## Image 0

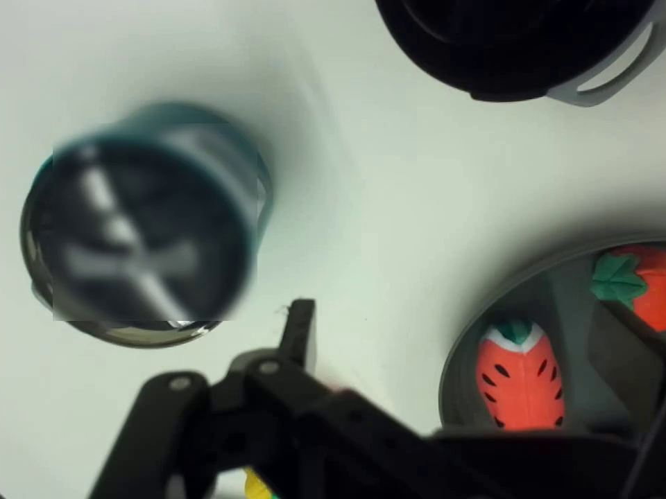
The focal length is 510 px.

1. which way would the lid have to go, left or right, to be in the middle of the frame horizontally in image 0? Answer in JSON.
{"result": "right"}
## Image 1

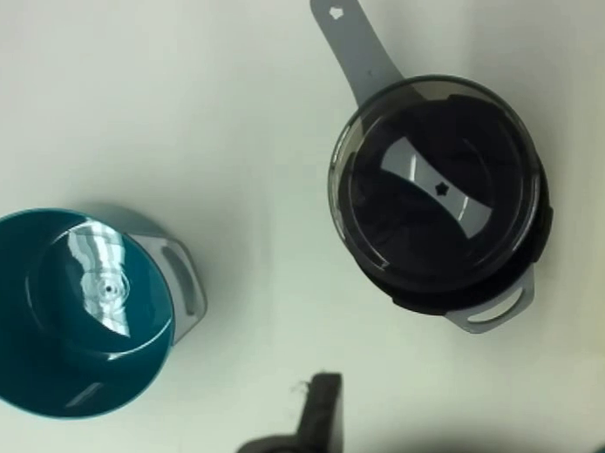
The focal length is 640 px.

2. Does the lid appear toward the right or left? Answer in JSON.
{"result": "right"}
